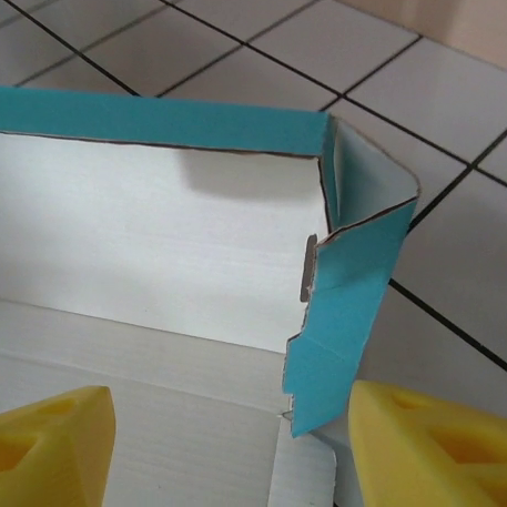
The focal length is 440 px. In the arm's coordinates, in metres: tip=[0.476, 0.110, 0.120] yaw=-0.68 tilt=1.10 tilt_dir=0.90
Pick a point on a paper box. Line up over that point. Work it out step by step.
Paper box: at (190, 256)
Going straight down, the gripper lands at: (238, 483)
Gap right in the image ≈ -0.015 m
Gap up in the image ≈ 0.066 m
Image right, in the arm's axes = (cos(yaw), sin(yaw)) = (cos(-0.68), sin(-0.68)) = (0.778, -0.629)
Image up, in the arm's axes = (-sin(yaw), cos(yaw)) = (0.629, 0.778)
Move = gap right × image right + gap up × image up = -0.015 × (0.778, -0.629) + 0.066 × (0.629, 0.778) = (0.030, 0.061) m
Goal = tip + move = (0.476, 0.110) + (0.030, 0.061) = (0.506, 0.171) m
Length of the move = √(0.030² + 0.061²) = 0.068 m
Lined up to begin with (within 0.02 m)? 0.068 ≥ 0.02, so no
